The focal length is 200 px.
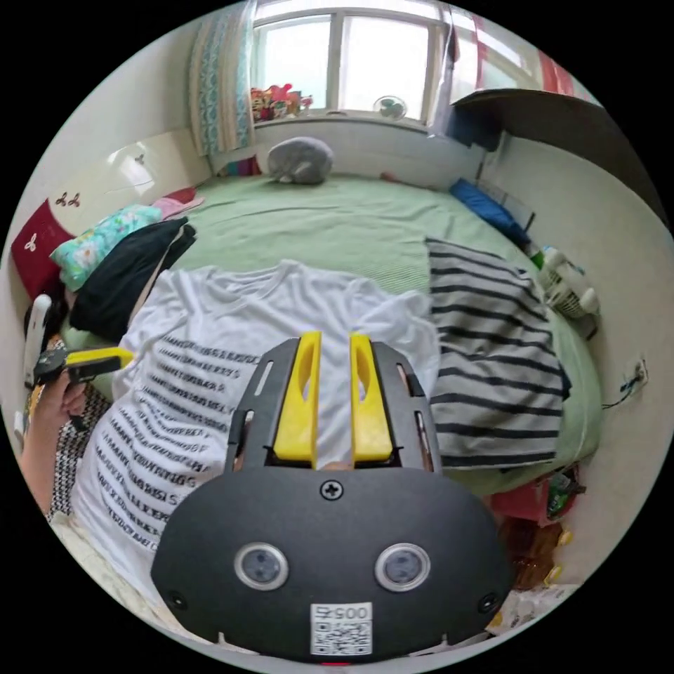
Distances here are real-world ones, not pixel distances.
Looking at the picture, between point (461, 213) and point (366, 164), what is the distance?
2.453 feet

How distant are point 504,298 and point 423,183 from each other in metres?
1.305

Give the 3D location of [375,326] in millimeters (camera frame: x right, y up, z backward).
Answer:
(53, 18, -267)

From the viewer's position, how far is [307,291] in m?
0.314

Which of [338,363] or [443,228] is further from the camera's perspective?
[443,228]

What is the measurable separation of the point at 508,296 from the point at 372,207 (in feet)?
1.910

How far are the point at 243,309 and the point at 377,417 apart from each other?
0.977ft

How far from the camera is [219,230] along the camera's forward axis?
48.7 centimetres

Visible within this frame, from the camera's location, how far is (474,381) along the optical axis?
0.186 m

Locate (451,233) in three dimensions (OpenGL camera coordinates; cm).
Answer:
(36.7, 33.7, -51.1)

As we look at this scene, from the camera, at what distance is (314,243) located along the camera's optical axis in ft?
1.386

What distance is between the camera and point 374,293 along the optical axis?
1.006 ft

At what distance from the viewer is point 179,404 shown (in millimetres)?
216

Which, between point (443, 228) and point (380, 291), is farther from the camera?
point (443, 228)

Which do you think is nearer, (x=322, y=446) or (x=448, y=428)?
(x=448, y=428)

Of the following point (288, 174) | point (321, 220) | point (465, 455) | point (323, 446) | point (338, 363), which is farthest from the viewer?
point (288, 174)

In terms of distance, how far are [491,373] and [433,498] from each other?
0.717ft

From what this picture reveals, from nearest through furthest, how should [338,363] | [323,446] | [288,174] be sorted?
[323,446]
[338,363]
[288,174]

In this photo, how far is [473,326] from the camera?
225 mm

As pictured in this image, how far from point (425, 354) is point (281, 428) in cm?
22.9

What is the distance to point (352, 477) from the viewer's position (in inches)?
1.84

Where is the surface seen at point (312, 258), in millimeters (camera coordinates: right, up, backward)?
(-51, 167, -383)

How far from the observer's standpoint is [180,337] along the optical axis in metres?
0.272
